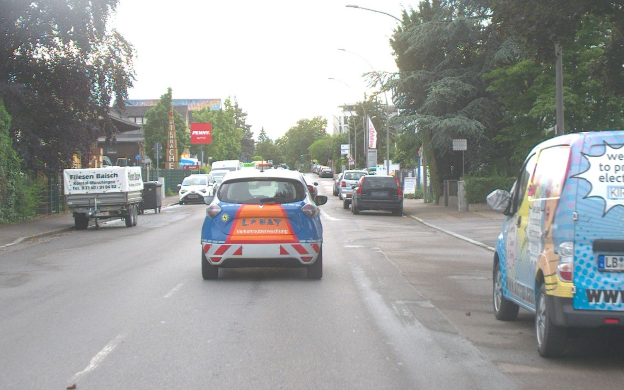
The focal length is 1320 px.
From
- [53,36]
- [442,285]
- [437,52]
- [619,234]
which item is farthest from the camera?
[437,52]

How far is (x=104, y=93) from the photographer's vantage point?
44.5 meters

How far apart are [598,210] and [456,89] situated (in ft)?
123

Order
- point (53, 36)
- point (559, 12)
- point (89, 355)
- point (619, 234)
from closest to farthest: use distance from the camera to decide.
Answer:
point (619, 234)
point (89, 355)
point (559, 12)
point (53, 36)

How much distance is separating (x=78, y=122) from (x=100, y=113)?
1.61 metres

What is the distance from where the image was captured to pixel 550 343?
35.8ft

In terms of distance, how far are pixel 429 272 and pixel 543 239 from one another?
7871 millimetres

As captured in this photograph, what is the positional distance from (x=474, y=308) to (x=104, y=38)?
31.9 metres

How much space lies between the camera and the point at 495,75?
4804cm

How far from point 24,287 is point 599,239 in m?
9.96

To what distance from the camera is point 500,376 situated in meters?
9.82

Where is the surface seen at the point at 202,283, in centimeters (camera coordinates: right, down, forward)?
(-146, 117, 1769)

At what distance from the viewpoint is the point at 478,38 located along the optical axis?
51323mm

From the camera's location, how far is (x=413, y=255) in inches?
910

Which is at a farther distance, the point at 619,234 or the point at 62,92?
the point at 62,92

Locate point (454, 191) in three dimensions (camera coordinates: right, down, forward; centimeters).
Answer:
(599, -16, 5581)

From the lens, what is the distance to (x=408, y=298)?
50.7ft

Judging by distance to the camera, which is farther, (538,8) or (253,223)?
(538,8)

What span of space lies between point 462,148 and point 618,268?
45.1 metres

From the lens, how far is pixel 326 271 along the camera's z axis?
17.8 m

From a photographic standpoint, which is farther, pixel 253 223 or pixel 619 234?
pixel 253 223

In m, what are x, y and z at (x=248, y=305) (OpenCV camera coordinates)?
(-0.72, 1.23, 14.87)

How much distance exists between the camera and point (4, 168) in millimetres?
37208
